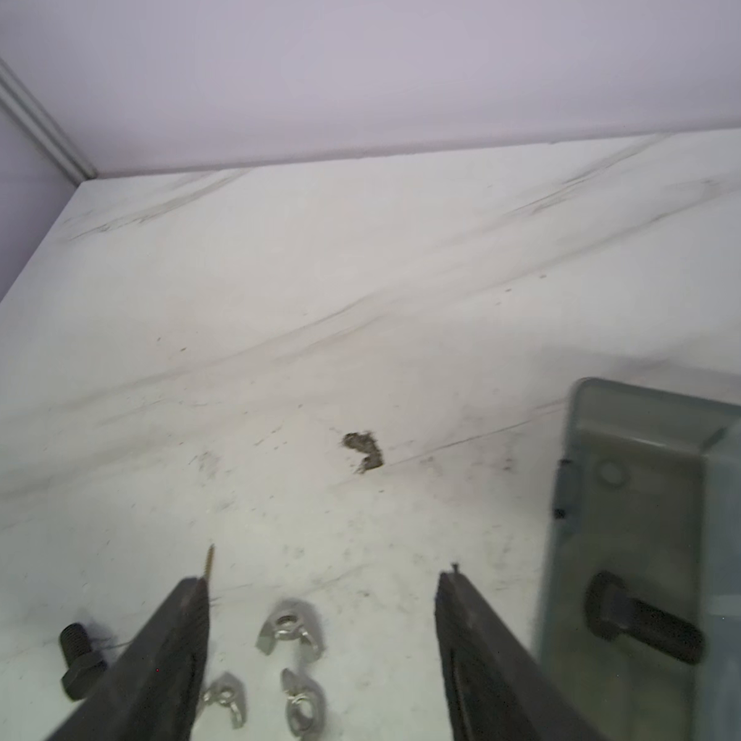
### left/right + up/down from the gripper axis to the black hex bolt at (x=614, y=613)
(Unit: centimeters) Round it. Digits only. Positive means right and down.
13, 8

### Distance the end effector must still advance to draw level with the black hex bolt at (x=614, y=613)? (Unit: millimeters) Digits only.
51

